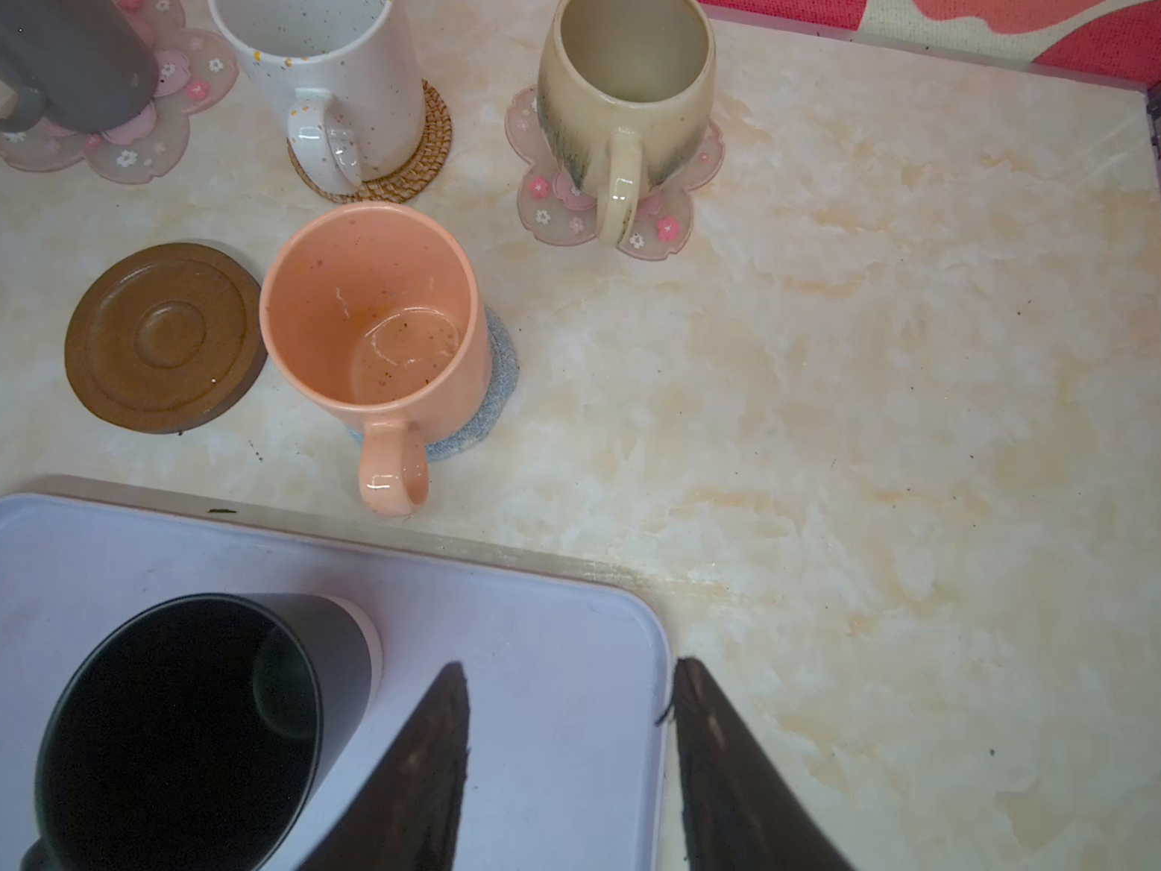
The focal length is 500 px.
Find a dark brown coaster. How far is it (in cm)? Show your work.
Pixel: (162, 335)
Opposite edges: (153, 247), (173, 432)
Span in pixels = sqrt((173 - 153)^2 + (432 - 247)^2) = 186 px
Physical span ≈ 11.1 cm
Depth = focal length * physical span / span in pixels = 500 * 11.1 / 186 = 29.8 cm
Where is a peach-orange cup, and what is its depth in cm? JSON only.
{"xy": [371, 306], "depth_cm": 28.2}
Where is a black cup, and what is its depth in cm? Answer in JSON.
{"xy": [207, 714], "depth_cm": 22.3}
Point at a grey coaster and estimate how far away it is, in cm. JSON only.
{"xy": [505, 359], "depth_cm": 30.6}
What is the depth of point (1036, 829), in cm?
26.6
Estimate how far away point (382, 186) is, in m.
0.33
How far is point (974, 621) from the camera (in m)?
0.29
